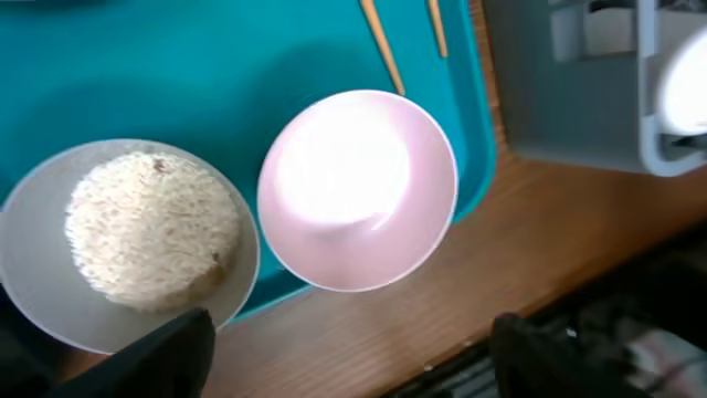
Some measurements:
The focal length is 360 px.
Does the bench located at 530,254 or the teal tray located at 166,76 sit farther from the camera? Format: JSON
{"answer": "bench"}
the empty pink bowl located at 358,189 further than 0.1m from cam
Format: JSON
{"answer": true}
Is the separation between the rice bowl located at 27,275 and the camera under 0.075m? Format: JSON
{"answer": false}
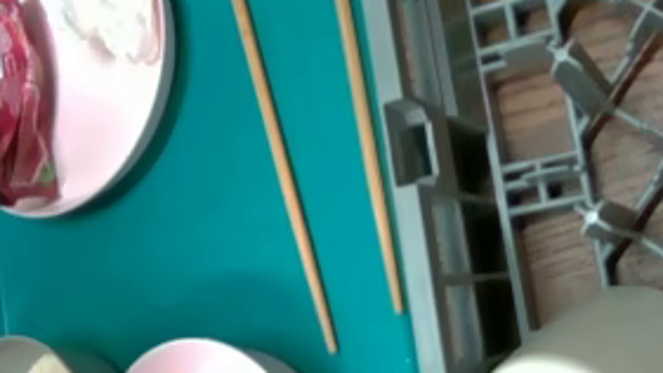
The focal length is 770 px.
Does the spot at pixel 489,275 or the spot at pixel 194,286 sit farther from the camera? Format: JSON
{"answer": "spot at pixel 194,286"}
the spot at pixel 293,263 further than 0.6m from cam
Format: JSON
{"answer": false}
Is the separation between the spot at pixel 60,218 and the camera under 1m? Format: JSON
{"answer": true}
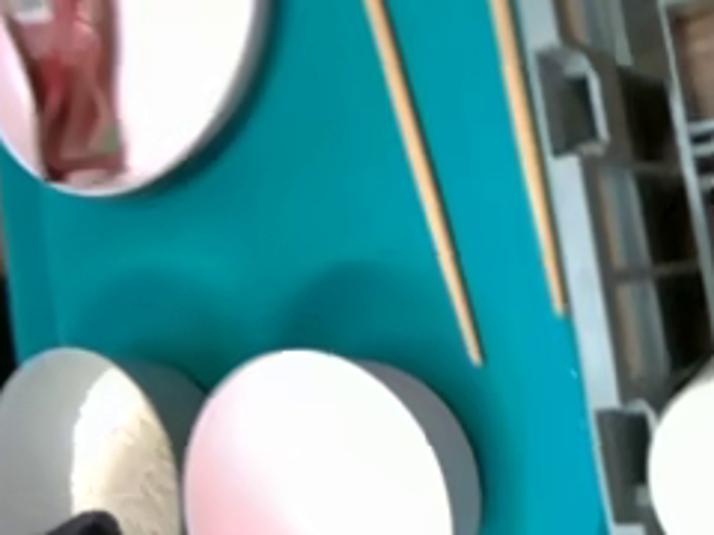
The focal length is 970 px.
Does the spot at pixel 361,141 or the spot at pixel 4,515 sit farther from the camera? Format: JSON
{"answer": "spot at pixel 4,515"}
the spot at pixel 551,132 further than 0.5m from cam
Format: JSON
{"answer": false}
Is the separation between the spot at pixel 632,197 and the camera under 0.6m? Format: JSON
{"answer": true}
